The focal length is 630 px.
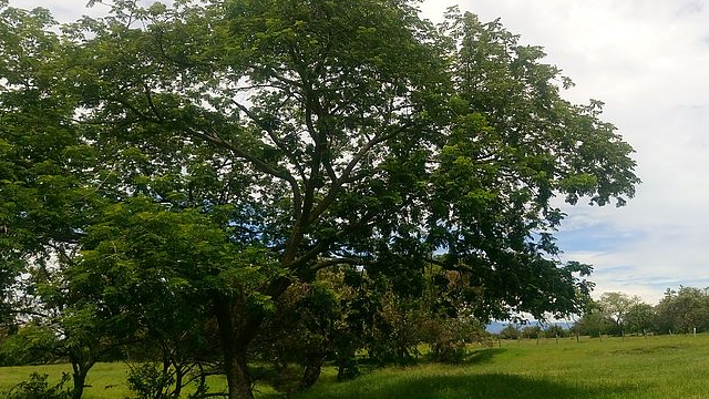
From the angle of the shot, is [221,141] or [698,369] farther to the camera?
[698,369]

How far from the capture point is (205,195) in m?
21.0

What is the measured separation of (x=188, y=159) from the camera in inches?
837

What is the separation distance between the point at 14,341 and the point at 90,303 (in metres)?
1.64

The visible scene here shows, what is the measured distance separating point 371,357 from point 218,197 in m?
10.5

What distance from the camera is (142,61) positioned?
18.7 m

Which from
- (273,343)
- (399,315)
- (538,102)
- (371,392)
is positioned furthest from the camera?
(399,315)

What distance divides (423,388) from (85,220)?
12.4 m

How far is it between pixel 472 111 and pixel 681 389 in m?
10.7

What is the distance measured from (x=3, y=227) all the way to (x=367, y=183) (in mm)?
10042

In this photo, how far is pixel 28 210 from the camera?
50.3ft

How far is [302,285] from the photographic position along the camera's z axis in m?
26.1

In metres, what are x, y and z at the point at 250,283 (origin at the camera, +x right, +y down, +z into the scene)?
(-2.56, 2.08, 15.84)

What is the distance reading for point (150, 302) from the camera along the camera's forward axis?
49.2 ft

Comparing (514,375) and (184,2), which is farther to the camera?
(514,375)

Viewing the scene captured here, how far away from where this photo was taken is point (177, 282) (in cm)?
1385

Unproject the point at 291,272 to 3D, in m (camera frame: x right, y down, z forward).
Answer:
(-2.01, 2.36, 20.56)

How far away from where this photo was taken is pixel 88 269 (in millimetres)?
13871

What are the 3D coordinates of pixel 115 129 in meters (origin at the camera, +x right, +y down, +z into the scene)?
(-7.38, -2.18, 20.13)

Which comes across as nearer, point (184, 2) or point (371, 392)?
point (184, 2)

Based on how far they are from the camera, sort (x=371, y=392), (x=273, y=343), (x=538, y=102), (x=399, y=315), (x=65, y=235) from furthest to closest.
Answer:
(x=399, y=315) > (x=273, y=343) > (x=371, y=392) > (x=538, y=102) > (x=65, y=235)

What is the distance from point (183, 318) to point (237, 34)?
8218 millimetres

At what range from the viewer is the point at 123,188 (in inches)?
726
